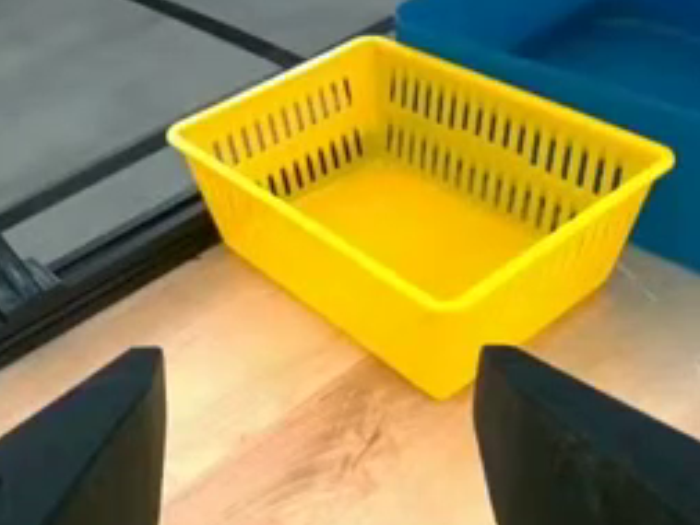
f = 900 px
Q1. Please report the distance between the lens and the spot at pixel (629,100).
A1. 320 millimetres

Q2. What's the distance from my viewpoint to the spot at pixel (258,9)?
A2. 2622 millimetres

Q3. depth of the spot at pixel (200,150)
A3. 331 millimetres

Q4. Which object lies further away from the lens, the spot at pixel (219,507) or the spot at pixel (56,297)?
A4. The spot at pixel (56,297)

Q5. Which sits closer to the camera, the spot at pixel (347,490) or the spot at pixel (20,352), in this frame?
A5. The spot at pixel (347,490)

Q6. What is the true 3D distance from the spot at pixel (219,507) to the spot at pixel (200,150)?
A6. 131 millimetres

